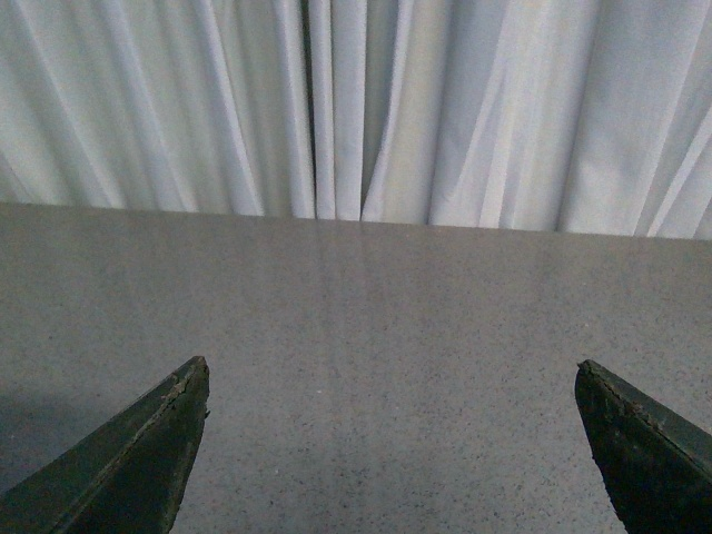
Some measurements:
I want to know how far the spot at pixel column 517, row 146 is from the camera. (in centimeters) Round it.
60 centimeters
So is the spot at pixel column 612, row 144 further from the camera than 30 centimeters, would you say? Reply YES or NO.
YES
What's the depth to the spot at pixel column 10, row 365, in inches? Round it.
17 inches
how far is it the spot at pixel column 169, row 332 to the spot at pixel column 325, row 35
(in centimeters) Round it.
39 centimeters
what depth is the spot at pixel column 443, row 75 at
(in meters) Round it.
0.56 meters
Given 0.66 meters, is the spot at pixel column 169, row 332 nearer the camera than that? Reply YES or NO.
YES
